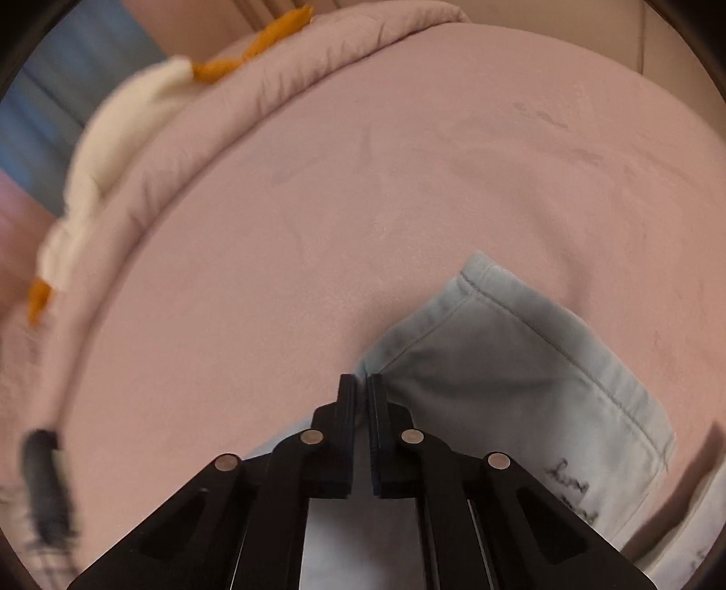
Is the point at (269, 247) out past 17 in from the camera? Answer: no
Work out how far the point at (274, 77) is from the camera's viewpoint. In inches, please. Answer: 13.2 in
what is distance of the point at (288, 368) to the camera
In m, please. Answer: 0.170 m
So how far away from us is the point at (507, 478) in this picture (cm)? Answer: 6.1 cm
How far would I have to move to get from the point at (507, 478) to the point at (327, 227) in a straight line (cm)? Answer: 18.9 cm
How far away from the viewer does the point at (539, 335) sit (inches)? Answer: 4.8 in
